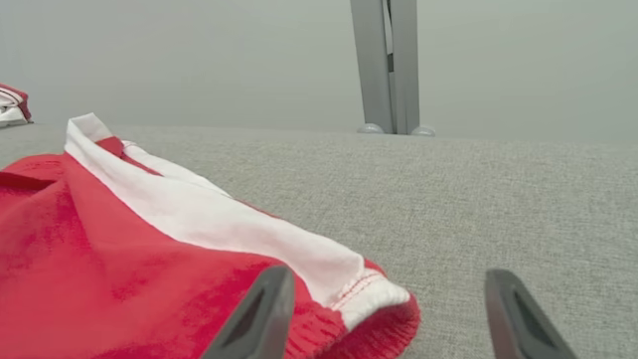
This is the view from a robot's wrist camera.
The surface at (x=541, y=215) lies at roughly 0.24 m from the camera.
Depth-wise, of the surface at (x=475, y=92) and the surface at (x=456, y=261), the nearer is the surface at (x=456, y=261).
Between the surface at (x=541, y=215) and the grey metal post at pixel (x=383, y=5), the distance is 0.43 m.
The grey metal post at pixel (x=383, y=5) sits 0.61 m from the camera.
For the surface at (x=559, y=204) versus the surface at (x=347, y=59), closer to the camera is the surface at (x=559, y=204).
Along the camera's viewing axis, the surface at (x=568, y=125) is 0.59 m out.
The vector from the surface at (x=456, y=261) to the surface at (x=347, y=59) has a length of 0.47 m.
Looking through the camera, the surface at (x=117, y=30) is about 0.74 m away.
